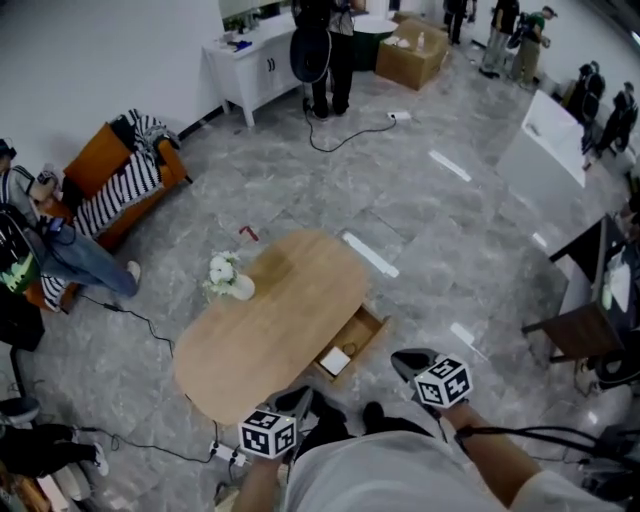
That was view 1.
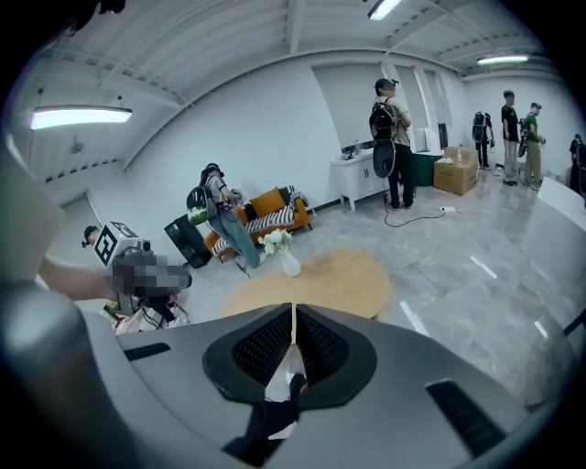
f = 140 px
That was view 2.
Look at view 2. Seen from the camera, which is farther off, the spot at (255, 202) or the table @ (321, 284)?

the spot at (255, 202)

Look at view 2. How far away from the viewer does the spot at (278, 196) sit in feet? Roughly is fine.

7 ft

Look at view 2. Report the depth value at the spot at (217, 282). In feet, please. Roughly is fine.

6 ft

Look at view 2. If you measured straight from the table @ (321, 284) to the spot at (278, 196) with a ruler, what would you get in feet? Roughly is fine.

6 ft

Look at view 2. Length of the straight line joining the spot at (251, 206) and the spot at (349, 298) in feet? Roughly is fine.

7 ft

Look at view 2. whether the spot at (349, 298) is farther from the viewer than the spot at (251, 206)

no

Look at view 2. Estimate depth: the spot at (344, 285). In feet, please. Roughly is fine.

2 ft

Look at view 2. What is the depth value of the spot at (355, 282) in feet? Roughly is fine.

2 ft

